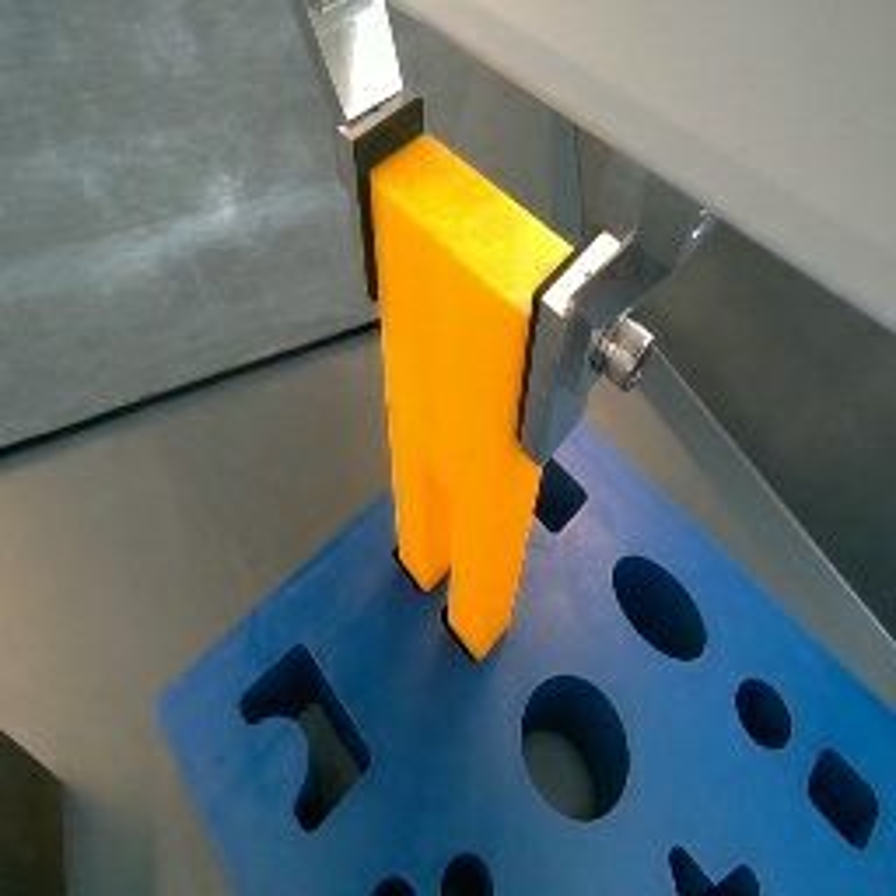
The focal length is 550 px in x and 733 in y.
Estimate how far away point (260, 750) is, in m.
0.210
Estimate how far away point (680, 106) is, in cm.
6.8
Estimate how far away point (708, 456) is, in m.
0.360
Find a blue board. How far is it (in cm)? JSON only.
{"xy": [722, 747], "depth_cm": 21.9}
